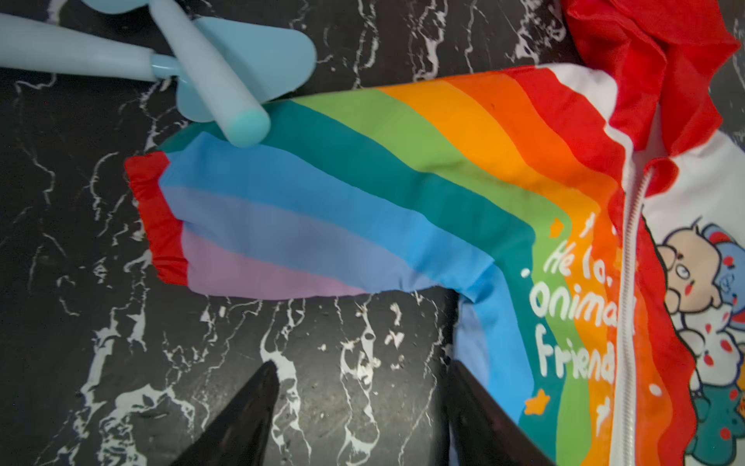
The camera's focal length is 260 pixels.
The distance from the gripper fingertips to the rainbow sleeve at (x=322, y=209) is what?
9.9 cm
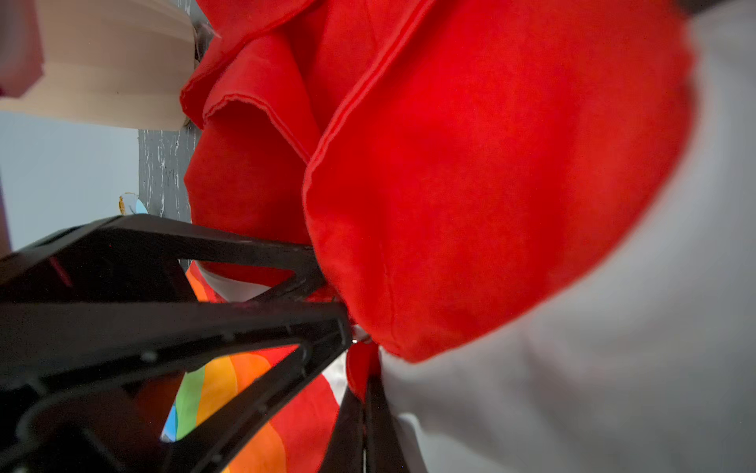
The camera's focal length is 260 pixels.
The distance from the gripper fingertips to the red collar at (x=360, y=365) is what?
1.2 cm
